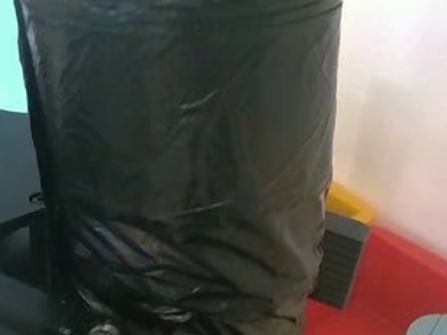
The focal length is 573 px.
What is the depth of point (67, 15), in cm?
7.2
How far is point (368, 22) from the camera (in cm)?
38.3
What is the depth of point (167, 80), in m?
0.07
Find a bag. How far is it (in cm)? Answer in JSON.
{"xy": [193, 127], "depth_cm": 7.6}
